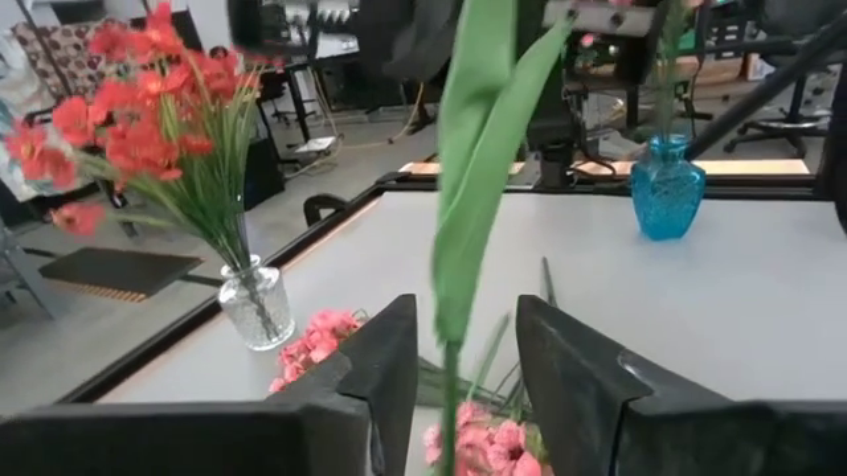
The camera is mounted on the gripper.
- What is the projected distance from the fingertips to the bloom located at column 77, row 217 along the approach direction?
- ~202 millimeters
- State whether the bloom located at column 77, row 217 appears left or right of the gripper.
- left
